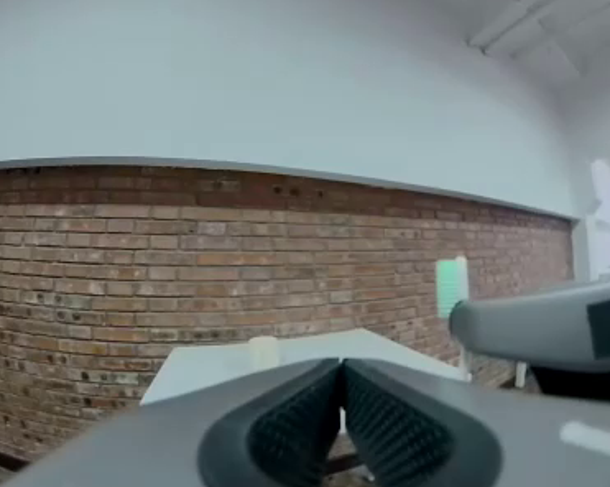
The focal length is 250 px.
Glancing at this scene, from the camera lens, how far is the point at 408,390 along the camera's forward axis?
0.235 feet

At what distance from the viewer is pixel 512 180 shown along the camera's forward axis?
1338 mm

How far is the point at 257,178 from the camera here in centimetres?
101.1

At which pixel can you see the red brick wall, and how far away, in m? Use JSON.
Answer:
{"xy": [130, 290], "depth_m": 0.841}

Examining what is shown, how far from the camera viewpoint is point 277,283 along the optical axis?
0.995m

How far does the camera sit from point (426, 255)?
1.220m

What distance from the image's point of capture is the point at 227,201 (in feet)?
3.191

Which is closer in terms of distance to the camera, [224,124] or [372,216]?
[224,124]

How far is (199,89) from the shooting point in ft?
2.709

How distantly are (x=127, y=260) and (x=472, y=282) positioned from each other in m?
1.758

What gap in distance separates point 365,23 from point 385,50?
0.661 ft

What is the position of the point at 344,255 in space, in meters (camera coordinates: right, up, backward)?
(0.174, -0.055, -1.087)

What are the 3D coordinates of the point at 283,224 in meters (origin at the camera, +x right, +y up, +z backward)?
(-0.089, 0.078, -1.027)

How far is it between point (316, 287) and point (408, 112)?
0.974m

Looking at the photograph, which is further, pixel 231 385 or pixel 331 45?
pixel 331 45

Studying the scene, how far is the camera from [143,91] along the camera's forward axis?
0.766m

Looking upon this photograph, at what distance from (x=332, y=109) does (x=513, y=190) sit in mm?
1372

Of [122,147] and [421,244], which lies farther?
[421,244]
